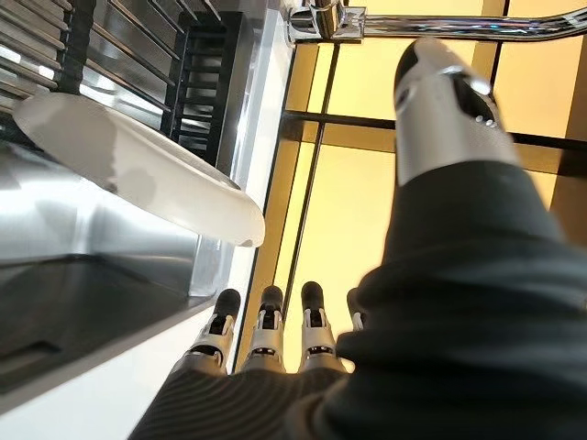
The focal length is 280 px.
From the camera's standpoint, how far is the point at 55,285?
1.108 feet

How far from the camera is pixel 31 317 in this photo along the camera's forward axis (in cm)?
26.2

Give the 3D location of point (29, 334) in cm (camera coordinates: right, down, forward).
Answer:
(-21.8, 9.4, 23.8)

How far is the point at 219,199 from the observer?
0.643 ft

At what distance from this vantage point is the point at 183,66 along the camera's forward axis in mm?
368

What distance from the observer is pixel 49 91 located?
22.9cm

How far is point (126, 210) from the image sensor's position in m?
0.427

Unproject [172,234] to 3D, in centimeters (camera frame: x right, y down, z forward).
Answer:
(-16.5, 1.6, 40.5)

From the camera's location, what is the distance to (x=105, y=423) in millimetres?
232

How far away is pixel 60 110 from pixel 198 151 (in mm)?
213

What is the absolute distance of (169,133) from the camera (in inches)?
14.50
